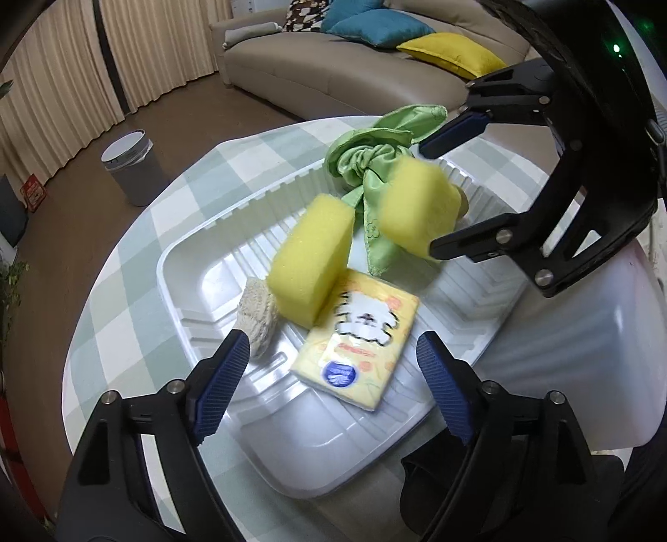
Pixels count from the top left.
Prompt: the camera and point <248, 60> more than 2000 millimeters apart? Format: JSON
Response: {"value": false}

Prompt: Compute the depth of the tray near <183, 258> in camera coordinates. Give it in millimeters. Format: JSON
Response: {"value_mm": 174}

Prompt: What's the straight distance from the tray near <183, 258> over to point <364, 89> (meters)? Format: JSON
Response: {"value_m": 0.757}

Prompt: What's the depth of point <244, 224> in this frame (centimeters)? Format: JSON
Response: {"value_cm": 19.5}

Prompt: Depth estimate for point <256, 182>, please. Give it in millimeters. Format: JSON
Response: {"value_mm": 245}

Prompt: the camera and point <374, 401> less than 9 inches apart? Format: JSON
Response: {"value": true}

